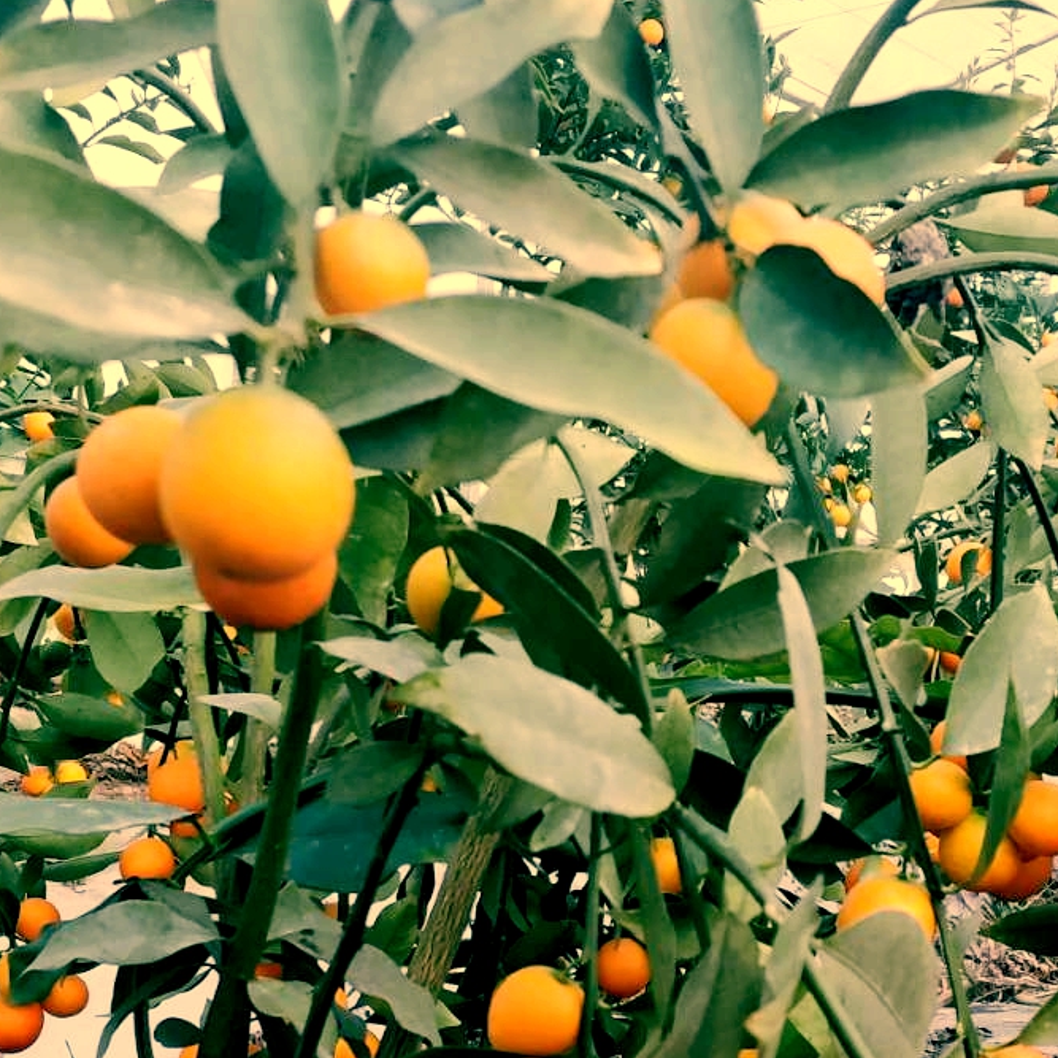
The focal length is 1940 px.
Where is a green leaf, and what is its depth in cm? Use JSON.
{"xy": [8, 232], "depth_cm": 33.6}
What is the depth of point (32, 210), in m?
0.339
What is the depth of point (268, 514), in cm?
34.1
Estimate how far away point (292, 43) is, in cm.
36.5
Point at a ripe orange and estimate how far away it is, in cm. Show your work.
Pixel: (257, 484)
Endpoints: (230, 391), (287, 579)
Size in the image = √((287 - 230)² + (579 - 391)²) = 196 px
Physical size ≈ 3.5 cm
Distance from the camera = focal length × physical size / size in the image = 1940 × 3.5 / 196 = 34.6 cm
